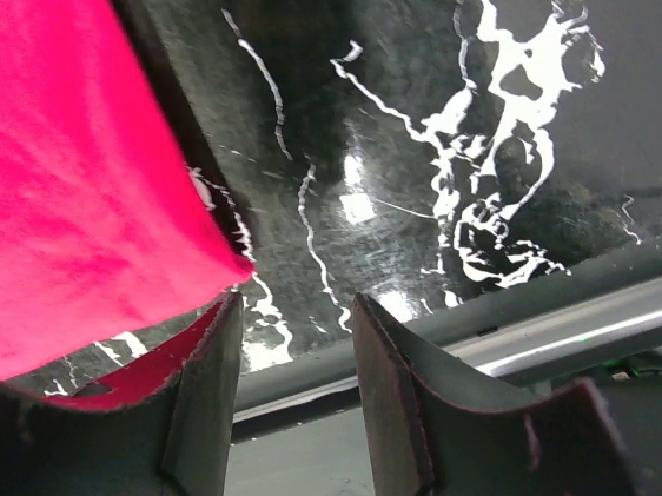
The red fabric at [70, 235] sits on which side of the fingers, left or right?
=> left
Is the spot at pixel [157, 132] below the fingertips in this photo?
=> no
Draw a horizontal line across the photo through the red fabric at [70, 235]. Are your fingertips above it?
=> no
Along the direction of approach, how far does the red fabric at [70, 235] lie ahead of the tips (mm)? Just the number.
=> 33
